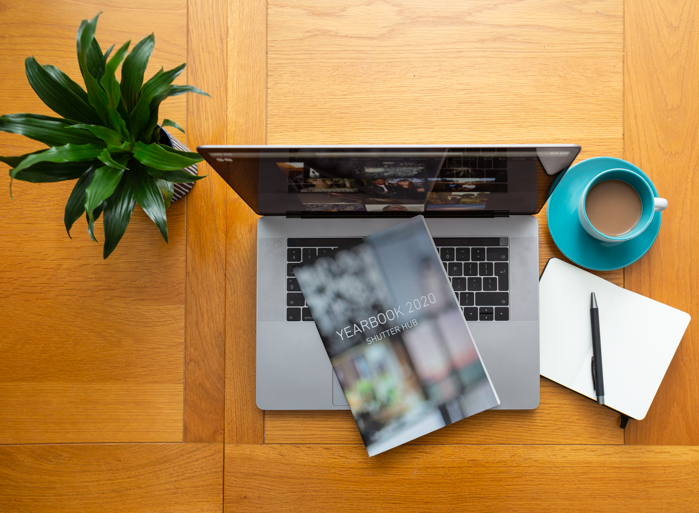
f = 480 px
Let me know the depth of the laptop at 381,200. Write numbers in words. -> twenty-two inches
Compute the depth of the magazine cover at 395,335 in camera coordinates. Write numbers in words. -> twenty-three inches
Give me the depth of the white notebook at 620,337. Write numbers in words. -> twenty-four inches
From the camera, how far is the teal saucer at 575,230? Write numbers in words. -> twenty-four inches
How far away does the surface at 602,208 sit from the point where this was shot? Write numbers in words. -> twenty-three inches
